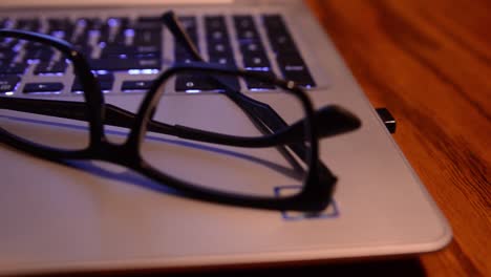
Query: Find the depth of the keyboard key at (125, 64).
Result: 454 millimeters.
Query: Estimate the actual length of the keyboard key at (125, 64).
Result: 44 millimeters.
